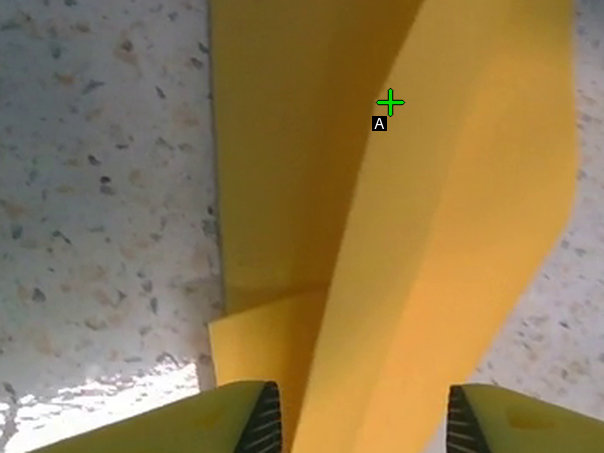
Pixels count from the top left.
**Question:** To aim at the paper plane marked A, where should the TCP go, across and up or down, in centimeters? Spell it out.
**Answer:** right: zero centimetres, then up: two centimetres

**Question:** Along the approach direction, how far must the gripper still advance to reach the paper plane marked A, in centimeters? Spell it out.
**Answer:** six centimetres

